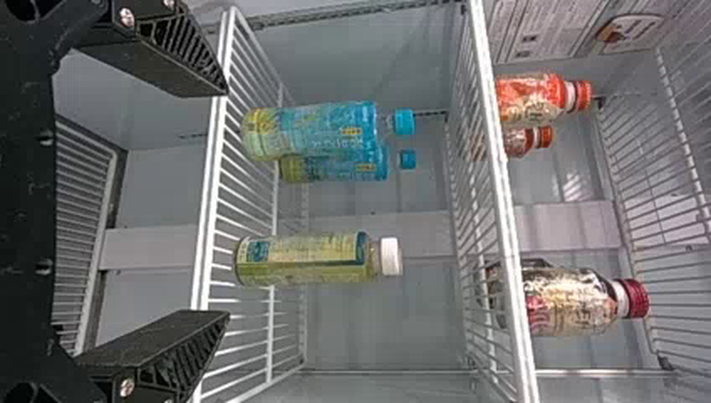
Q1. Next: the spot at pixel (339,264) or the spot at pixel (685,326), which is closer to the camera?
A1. The spot at pixel (339,264)

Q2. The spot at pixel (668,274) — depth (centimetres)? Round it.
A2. 57cm

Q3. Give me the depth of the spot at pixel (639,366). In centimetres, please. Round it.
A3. 57cm

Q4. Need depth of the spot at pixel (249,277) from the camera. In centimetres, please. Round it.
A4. 42cm

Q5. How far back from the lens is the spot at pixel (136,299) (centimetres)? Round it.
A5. 74cm

